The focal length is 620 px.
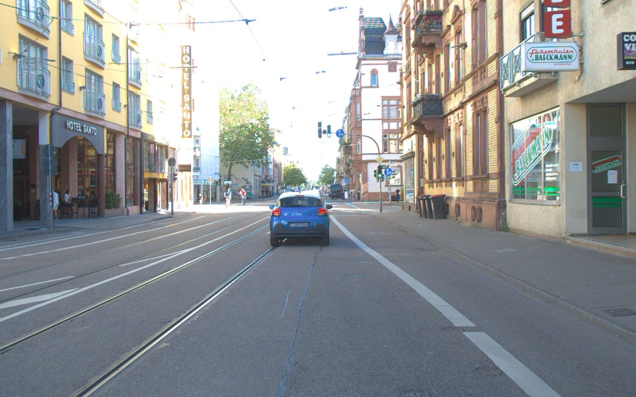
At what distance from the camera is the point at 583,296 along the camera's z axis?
851 cm

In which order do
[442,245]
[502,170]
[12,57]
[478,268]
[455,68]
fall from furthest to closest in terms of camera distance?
1. [455,68]
2. [12,57]
3. [502,170]
4. [442,245]
5. [478,268]

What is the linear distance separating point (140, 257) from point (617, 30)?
11.7 metres

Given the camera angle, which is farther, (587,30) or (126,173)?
(126,173)

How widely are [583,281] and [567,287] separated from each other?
571mm

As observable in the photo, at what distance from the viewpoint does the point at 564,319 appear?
7.56 metres

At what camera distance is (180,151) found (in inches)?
2060

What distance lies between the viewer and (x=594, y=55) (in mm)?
13069

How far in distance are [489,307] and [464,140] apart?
57.6 ft

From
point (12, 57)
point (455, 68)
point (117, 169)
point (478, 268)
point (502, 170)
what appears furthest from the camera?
point (117, 169)

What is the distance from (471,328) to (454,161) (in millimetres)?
20681

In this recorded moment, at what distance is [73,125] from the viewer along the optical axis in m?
30.3

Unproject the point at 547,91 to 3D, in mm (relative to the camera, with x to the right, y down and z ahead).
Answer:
(5922, -2622, 15835)

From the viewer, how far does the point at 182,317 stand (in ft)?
25.8

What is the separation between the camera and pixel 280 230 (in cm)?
1679

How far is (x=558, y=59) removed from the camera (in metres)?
13.5

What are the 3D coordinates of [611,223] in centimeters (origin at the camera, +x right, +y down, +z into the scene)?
(701, 56, 1474)

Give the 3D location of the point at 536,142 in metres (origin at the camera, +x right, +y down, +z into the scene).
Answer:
(6.03, -1.48, 16.99)

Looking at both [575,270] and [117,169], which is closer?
[575,270]

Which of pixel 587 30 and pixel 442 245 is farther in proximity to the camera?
pixel 442 245

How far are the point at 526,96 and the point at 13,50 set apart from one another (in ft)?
63.6

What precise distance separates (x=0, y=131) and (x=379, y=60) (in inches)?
2111

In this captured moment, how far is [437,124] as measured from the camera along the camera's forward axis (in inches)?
1145
